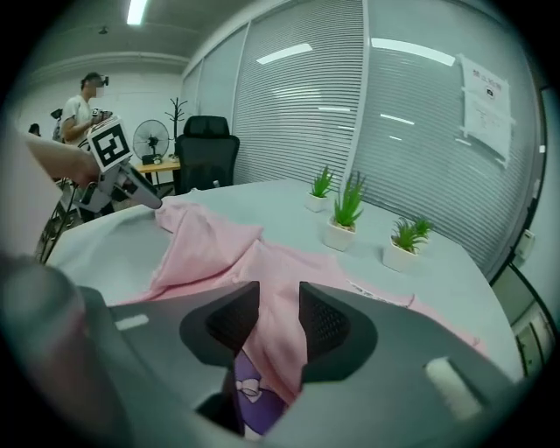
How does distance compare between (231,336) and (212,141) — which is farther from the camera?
(212,141)

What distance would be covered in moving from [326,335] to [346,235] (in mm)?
171

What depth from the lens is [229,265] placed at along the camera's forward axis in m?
0.144

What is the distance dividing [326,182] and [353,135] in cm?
46.6

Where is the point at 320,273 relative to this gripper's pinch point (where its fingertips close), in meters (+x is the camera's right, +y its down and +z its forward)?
(0.060, 0.016, 0.053)

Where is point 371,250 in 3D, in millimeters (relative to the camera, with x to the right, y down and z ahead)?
(185, 63, 233)

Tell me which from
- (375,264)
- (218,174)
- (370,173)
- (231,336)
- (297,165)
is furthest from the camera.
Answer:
(218,174)

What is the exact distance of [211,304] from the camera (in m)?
0.060

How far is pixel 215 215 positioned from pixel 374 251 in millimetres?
339

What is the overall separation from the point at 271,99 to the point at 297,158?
509 mm

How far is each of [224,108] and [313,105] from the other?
103.0 centimetres

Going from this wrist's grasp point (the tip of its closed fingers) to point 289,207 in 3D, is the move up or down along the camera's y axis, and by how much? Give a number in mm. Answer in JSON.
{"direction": "up", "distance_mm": 87}

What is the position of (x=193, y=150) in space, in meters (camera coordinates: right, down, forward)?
(-0.671, -0.538, 0.864)

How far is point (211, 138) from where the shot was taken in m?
0.877

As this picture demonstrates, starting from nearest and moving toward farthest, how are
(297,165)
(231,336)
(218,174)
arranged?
(231,336), (297,165), (218,174)

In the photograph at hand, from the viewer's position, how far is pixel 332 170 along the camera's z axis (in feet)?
2.285

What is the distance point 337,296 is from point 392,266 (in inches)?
7.93

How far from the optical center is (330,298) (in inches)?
2.75

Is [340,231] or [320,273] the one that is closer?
[320,273]

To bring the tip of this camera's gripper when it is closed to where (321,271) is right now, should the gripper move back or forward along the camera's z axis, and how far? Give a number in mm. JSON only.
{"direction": "forward", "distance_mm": 57}

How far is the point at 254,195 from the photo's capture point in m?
0.428

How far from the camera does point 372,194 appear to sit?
60.5cm

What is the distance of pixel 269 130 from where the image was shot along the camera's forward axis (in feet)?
2.845

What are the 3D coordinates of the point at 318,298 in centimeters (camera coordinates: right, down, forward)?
(2.5, 5.0, 7.4)

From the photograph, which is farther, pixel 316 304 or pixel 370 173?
pixel 370 173

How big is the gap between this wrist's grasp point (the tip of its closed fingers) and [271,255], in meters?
0.077

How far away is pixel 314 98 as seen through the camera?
0.600m
